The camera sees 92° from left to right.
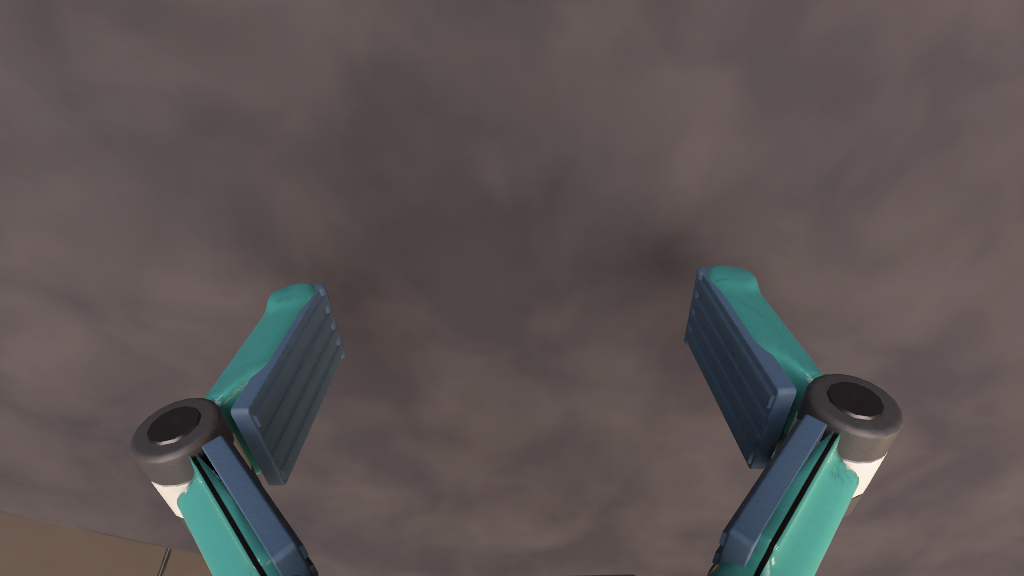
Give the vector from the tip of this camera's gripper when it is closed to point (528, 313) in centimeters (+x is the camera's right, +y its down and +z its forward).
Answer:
(0.6, 0.2, 2.8)

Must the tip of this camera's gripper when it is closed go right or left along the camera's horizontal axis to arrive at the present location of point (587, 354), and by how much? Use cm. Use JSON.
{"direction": "right", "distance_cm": 2.7}

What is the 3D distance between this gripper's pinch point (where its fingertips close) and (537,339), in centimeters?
3.7

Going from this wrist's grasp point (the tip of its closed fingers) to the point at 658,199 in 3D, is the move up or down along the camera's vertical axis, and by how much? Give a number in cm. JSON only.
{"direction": "up", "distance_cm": 3.1}

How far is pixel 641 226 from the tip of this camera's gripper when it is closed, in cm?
4.6

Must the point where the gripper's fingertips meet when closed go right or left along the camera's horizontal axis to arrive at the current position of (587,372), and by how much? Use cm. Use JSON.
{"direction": "right", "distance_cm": 2.7}

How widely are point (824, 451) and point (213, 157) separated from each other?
0.506 feet

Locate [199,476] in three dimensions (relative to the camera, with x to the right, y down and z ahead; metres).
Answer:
(-0.052, 0.032, 0.083)

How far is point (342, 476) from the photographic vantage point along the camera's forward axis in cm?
21.2

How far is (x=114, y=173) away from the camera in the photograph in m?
0.136

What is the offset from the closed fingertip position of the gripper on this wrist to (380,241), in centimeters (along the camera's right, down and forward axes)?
(-3.9, -2.0, 1.2)

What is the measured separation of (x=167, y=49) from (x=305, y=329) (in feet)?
0.245

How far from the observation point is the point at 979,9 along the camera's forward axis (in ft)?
0.378

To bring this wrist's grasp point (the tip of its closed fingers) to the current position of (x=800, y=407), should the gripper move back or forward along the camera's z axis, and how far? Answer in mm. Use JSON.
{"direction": "back", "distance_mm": 43}

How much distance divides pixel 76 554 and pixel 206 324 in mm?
1547

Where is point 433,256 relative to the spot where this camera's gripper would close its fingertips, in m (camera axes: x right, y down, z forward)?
(-0.024, -0.016, 0.015)

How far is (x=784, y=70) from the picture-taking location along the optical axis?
0.122 metres

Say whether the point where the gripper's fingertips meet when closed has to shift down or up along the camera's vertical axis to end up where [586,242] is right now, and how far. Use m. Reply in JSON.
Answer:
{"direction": "up", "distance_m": 0.020}

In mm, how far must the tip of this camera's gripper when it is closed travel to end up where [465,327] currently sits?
35

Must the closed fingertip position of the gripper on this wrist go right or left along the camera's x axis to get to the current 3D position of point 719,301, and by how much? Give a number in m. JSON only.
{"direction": "right", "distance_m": 0.048}
